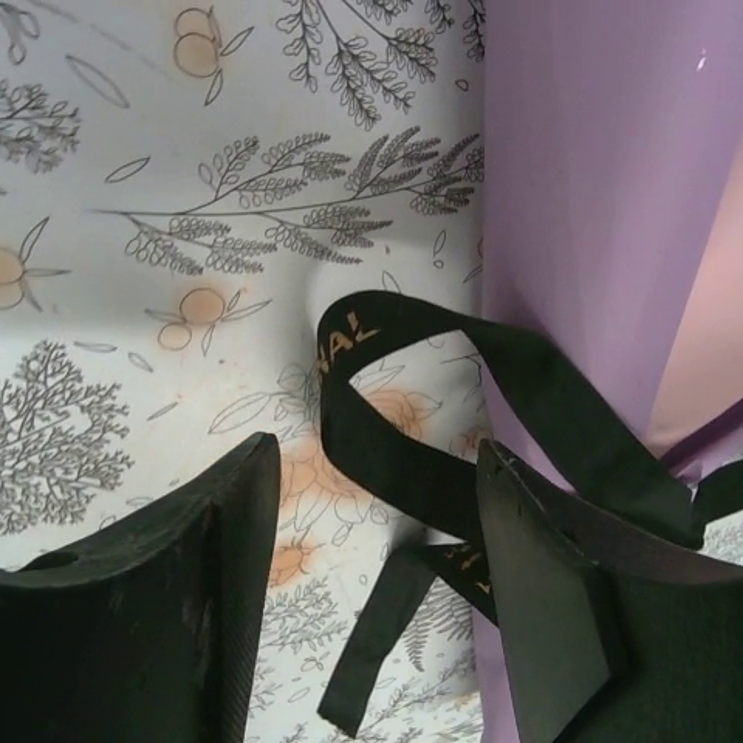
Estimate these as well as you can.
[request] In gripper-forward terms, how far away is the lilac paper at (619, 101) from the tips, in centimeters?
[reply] 3.4 centimeters forward.
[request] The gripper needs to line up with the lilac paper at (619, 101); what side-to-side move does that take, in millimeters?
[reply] Close to 46 millimeters to the right.
